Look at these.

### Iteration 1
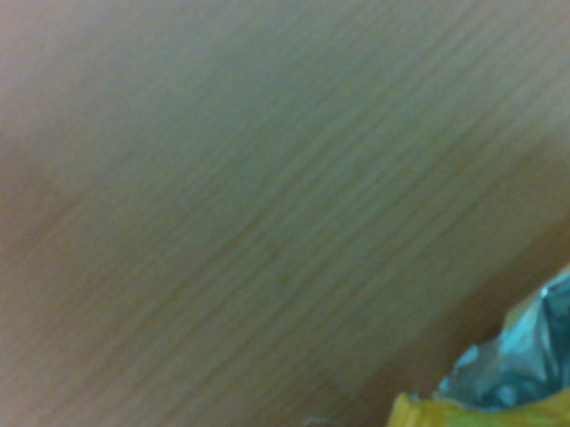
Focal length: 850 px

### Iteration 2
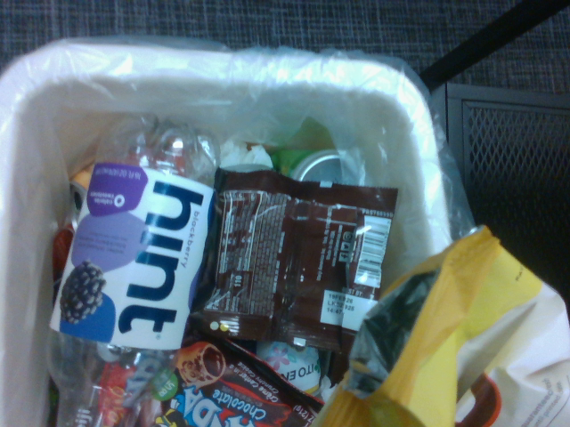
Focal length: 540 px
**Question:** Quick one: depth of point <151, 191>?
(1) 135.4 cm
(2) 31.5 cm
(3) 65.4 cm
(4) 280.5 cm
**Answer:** 2

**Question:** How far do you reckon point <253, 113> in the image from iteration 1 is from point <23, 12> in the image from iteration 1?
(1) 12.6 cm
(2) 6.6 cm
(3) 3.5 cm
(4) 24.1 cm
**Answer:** 3

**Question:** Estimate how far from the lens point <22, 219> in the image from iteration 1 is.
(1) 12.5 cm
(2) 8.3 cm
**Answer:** 1

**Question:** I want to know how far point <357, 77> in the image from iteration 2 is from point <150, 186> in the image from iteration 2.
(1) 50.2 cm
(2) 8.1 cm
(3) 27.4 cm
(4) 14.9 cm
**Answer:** 4

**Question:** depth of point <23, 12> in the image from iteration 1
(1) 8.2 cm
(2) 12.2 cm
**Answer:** 2

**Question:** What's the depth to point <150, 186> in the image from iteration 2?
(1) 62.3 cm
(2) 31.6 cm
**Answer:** 2

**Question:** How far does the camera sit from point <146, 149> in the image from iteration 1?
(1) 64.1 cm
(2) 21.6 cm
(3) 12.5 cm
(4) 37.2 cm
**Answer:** 3

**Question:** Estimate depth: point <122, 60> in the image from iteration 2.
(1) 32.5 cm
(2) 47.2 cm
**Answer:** 1

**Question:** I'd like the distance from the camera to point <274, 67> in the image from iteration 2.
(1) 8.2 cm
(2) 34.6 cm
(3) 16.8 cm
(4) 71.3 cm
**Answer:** 2

